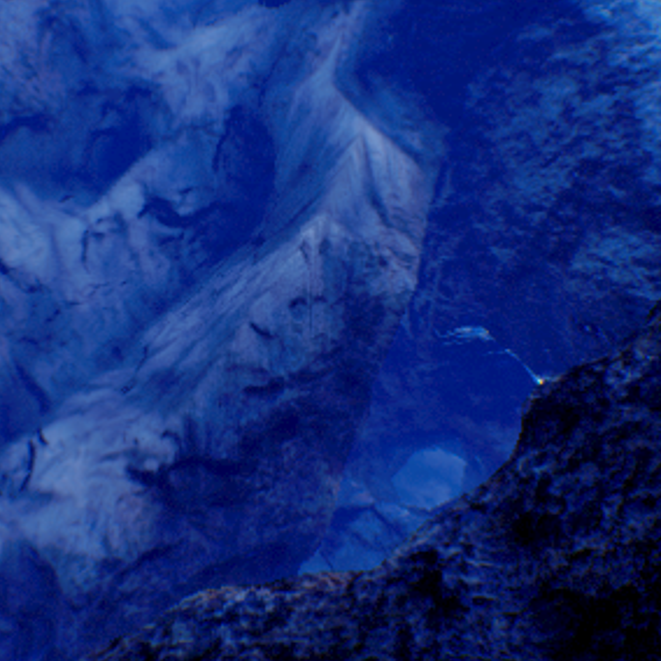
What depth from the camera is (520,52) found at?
5.79 m

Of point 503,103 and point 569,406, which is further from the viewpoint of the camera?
point 503,103

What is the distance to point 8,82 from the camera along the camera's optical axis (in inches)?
239

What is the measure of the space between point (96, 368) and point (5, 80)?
8.66 feet

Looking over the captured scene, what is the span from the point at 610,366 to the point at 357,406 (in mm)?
3782

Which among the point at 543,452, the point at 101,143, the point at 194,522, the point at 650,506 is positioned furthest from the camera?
the point at 101,143

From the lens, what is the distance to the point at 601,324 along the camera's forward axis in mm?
4743

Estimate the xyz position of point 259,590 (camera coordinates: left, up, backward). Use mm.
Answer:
(209, -705, -2103)

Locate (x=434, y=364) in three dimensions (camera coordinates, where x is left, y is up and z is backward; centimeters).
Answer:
(-97, -30, -754)

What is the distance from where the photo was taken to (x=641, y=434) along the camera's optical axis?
1.76 metres

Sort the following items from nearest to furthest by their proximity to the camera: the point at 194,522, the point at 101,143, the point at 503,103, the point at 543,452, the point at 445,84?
the point at 543,452 → the point at 194,522 → the point at 503,103 → the point at 445,84 → the point at 101,143

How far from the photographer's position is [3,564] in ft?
16.3

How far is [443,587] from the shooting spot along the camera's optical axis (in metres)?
1.79

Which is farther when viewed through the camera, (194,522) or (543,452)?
(194,522)

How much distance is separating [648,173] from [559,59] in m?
1.32

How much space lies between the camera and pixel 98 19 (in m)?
6.73

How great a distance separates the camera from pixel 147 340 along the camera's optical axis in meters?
6.00

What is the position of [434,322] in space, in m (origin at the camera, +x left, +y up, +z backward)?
(-0.90, 0.11, -7.00)

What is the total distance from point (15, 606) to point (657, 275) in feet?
14.8

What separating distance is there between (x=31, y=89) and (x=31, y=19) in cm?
62

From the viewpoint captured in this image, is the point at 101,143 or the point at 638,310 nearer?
the point at 638,310

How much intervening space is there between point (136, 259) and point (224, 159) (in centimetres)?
122

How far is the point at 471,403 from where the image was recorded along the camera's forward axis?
25.3 ft
